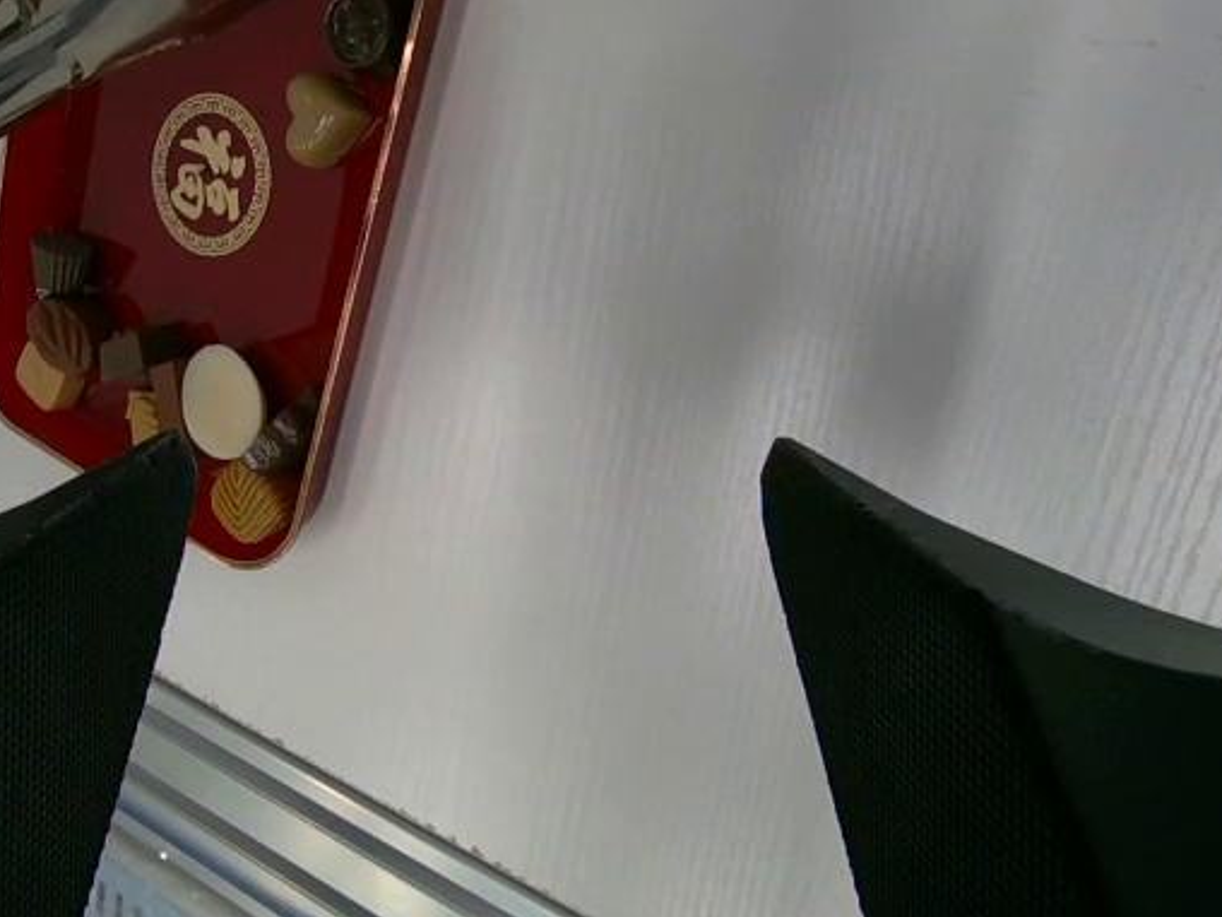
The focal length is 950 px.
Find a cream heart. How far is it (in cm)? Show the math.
Pixel: (330, 114)
Opposite edges: (330, 75), (330, 164)
Size in pixels = 164 − 75 = 89 px
True size ≈ 2.7 cm
Depth = focal length × true size / size in pixels = 950 × 2.7 / 89 = 28.8 cm
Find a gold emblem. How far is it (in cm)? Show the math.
Pixel: (212, 155)
Opposite edges: (211, 95), (211, 256)
Size in pixels = 256 − 95 = 161 px
True size ≈ 5.5 cm
Depth = focal length × true size / size in pixels = 950 × 5.5 / 161 = 32.5 cm
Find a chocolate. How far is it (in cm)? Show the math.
Pixel: (63, 256)
Opposite edges: (63, 234), (63, 294)
Size in pixels = 294 − 234 = 60 px
True size ≈ 2.3 cm
Depth = focal length × true size / size in pixels = 950 × 2.3 / 60 = 36.4 cm
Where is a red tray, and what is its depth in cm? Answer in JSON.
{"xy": [287, 299], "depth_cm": 31.3}
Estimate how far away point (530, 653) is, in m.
0.29
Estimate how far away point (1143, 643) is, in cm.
7.0
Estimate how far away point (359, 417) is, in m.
0.31
